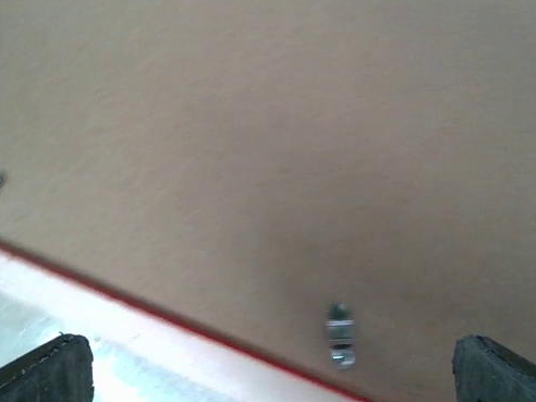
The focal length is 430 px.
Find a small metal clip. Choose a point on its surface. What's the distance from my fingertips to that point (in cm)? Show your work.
Where the fingertips would meet: pixel (271, 360), depth ≈ 9.6 cm
Small metal clip: pixel (339, 323), depth ≈ 16.8 cm
Ahead = object depth - fingertip depth = 16.8 - 9.6 = 7.2 cm
Right of the fingertips ≈ 2.7 cm
Down from the fingertips ≈ 1.0 cm
Distance = √(ahead² + right² + down²) = √(7.2² + 2.7² + 1.0²) = 7.8 cm
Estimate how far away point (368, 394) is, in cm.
16.2
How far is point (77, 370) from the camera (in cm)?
8.9
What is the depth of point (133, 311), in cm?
18.3
